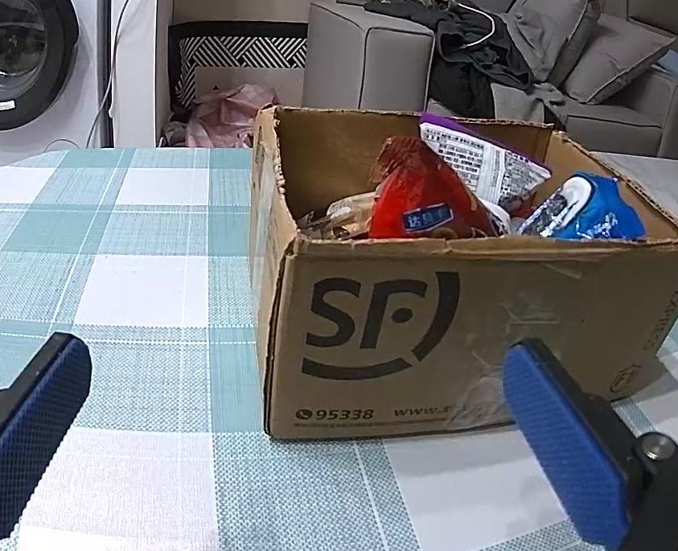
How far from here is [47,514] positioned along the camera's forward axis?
0.168m

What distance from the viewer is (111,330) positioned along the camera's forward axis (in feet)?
0.892

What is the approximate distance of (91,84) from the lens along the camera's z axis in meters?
1.249

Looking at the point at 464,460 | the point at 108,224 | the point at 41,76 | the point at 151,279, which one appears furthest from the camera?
the point at 41,76

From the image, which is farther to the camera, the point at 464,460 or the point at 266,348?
the point at 464,460

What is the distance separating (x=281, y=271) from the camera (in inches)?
6.93

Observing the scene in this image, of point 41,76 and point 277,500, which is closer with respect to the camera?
point 277,500

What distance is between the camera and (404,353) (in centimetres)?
20.0

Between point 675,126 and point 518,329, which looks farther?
point 675,126

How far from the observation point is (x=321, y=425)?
22.2cm

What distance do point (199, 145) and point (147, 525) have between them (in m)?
1.556

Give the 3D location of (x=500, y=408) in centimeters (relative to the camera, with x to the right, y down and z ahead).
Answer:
(8.1, 6.8, 23.4)

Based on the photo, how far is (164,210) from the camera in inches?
15.72

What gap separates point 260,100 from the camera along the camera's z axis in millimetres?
1850

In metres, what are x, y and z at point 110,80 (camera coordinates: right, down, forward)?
(-0.689, -0.572, 1.294)

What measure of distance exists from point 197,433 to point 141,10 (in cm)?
138.3

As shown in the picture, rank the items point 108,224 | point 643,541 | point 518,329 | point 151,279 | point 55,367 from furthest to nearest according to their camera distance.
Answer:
point 108,224 → point 151,279 → point 518,329 → point 55,367 → point 643,541

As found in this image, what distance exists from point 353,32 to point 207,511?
128.7 centimetres

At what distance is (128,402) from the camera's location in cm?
23.1

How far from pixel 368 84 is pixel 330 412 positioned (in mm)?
1115

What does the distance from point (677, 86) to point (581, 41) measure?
0.466 metres

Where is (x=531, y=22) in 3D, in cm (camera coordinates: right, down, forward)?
(70.9, -86.8, 150.6)

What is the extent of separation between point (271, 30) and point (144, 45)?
0.707 meters
